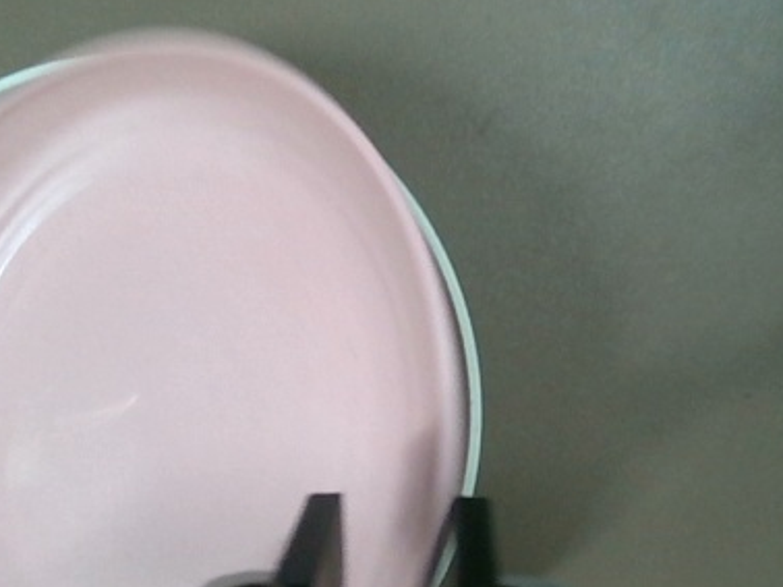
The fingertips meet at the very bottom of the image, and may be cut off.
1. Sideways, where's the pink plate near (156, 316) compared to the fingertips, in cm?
6.5 cm left.
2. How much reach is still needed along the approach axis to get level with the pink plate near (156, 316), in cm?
4.9 cm.
